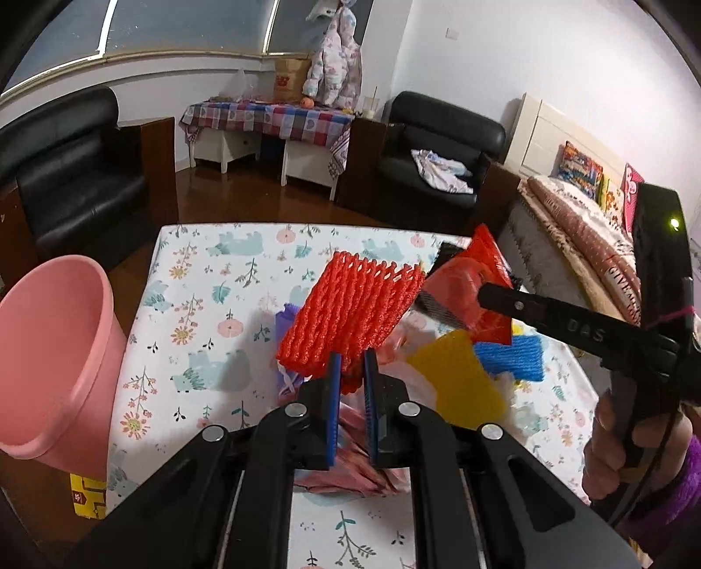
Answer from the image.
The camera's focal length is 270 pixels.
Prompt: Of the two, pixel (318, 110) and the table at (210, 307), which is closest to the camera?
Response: the table at (210, 307)

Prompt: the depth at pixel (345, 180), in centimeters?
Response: 142 centimeters

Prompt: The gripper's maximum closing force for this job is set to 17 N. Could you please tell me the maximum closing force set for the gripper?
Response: The maximum closing force is set to 17 N.

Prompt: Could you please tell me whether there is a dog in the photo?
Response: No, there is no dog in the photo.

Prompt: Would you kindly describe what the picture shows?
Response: A black gripper is in front of a red mesh item above a pile of colourful items on a patterned tablecloth, with a pink bin to the left and a hand on the right.

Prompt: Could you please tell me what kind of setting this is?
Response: It is an indoor living space with seating and a bed.

